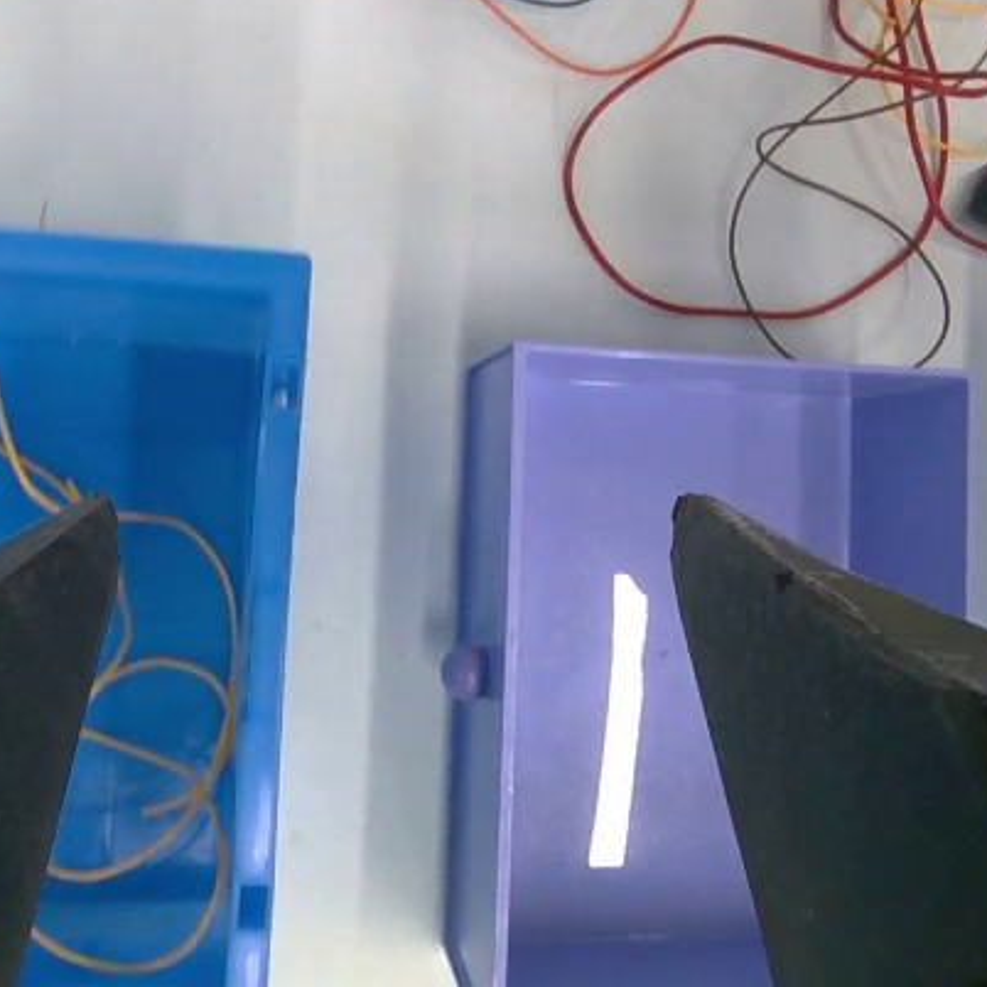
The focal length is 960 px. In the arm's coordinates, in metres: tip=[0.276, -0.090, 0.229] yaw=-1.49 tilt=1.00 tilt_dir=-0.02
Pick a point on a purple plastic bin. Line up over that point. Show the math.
Purple plastic bin: at (597, 875)
Spot straight below the gripper: (311, 515)
Offset right in the picture ≈ 0.111 m
Offset up in the picture ≈ -0.140 m
Picture right, in the arm's axes = (cos(yaw), sin(yaw)) = (cos(-1.49), sin(-1.49)) = (0.081, -0.997)
Picture up, in the arm's axes = (-sin(yaw), cos(yaw)) = (0.997, 0.081)
Move = offset right * picture right + offset up * picture up = 0.111 * (0.081, -0.997) + (-0.140) * (0.997, 0.081) = (-0.131, -0.122) m
Target = tip + move = (0.276, -0.090) + (-0.131, -0.122) = (0.145, -0.212) m
Length of the move = sqrt((-0.131)^2 + (-0.122)^2) = 0.179 m
Lined up to begin with (within 0.02 m)? 0.179 >= 0.02, so no
